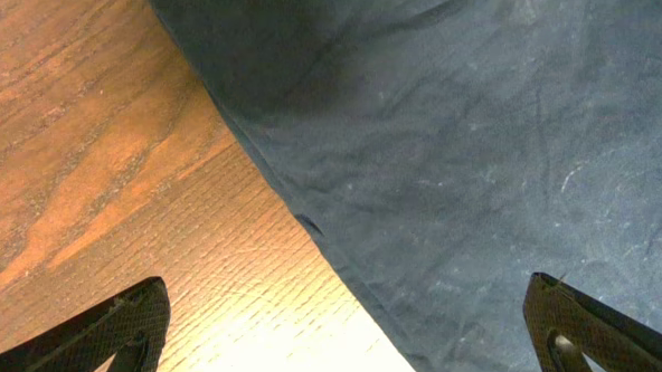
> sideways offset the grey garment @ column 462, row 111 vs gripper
3 inches right
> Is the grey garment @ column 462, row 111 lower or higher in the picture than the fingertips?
higher
